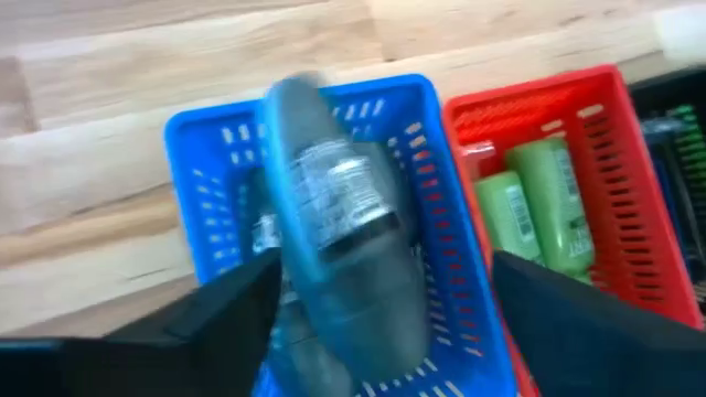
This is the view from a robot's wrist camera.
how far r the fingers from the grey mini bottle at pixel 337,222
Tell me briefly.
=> 29 mm.
